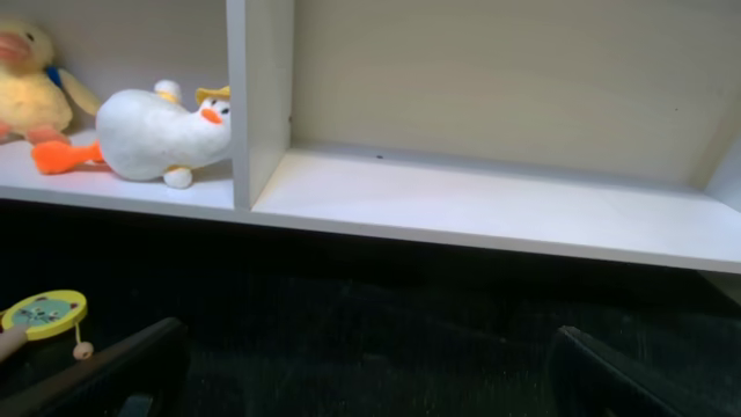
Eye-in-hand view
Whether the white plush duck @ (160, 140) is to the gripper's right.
no
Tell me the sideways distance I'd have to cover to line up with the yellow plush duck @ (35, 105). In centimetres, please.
31.4 centimetres to the left
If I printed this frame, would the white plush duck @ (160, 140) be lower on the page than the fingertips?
no
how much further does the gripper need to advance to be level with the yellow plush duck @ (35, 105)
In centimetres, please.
27.5 centimetres
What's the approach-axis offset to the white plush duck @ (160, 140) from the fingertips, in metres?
0.218 metres
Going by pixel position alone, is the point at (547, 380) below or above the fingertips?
below
